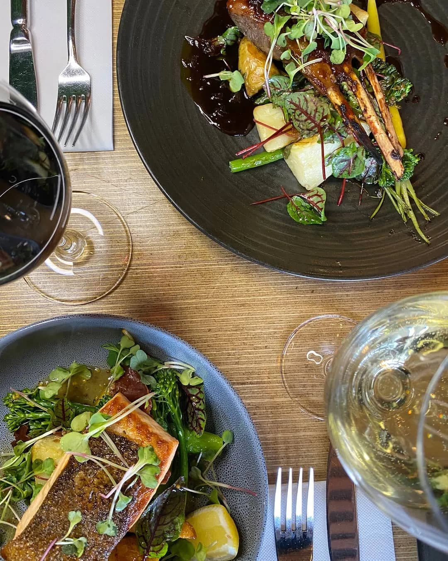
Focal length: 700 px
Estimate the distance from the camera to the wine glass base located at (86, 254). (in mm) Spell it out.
Four hundred ninety-nine millimetres.

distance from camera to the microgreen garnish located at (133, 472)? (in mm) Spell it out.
Four hundred thirty-four millimetres.

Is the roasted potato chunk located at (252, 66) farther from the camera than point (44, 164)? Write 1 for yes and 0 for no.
1

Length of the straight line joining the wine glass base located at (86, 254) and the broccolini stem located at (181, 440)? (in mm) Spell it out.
One hundred forty-six millimetres.

